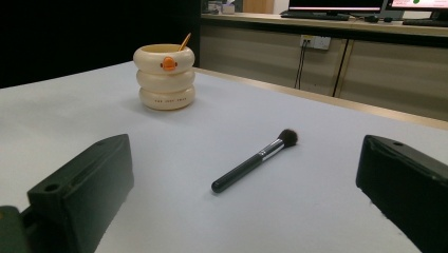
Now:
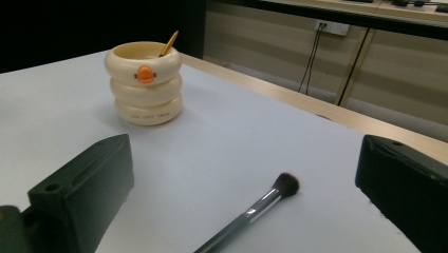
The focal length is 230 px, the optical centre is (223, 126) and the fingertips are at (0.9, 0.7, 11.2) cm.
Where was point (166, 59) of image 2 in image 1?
[183, 53]
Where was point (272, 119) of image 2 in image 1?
[272, 102]
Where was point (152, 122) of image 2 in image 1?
[172, 106]
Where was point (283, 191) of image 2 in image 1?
[286, 141]
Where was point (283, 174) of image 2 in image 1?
[286, 130]
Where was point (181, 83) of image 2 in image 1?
[193, 76]
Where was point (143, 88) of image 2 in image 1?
[165, 76]
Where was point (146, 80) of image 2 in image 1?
[169, 68]
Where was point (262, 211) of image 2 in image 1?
[270, 154]
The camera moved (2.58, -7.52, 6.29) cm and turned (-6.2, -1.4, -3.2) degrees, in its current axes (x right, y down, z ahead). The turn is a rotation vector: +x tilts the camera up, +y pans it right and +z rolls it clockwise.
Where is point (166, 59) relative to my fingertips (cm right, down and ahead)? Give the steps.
Same point in image 1: (183, 53)
Lens distortion: small
Corrected for the turn = (183, 53) rotated by (6.2, 1.4, 3.2) degrees = (192, 23)
Disparity in y = 23 - 59 = -36 px
Pixels from centre = 23 - 126 = -103 px
Depth = (focal length * move down - pixels from centre * move ahead) / disparity = (230 * (-7.52) - (-103) * 6.29) / (-36) = (-1729.6 - (-647.87)) / (-36) = -1081.73 / (-36) = 30.0 cm
Right of the camera = (x - centre x) * depth / focal length = (166 - 223) * 30.0 / 230 = -7.4 cm
Down from the camera = (y - centre y) * depth / focal length = (59 - 126) * 30.0 / 230 = -8.7 cm
From the fingertips = (right, down, depth) - fingertips = (-7.4, -8.7, 30.0) - (0.9, 0.7, 11.2) = (-8.3, -9.4, 18.8) cm
Between the fingers? no
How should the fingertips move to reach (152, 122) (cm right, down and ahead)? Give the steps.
Same point in image 1: (172, 106)
Lens distortion: small
Corrected for the turn = (172, 106) rotated by (6.2, 1.4, 3.2) degrees = (179, 78)
Disparity in y = 78 - 122 = -44 px
Pixels from centre = 78 - 126 = -48 px
Depth = (focal length * move down - pixels from centre * move ahead) / disparity = (230 * (-7.52) - (-48) * 6.29) / (-44) = (-1729.6 - (-301.92)) / (-44) = -1427.68 / (-44) = 32.4 cm
Right of the camera = (x - centre x) * depth / focal length = (152 - 223) * 32.4 / 230 = -10.0 cm
Down from the camera = (y - centre y) * depth / focal length = (122 - 126) * 32.4 / 230 = -0.6 cm
From the fingertips = (right, down, depth) - fingertips = (-10.0, -0.6, 32.4) - (0.9, 0.7, 11.2) = (-10.9, -1.3, 21.2) cm
Between the fingers? no
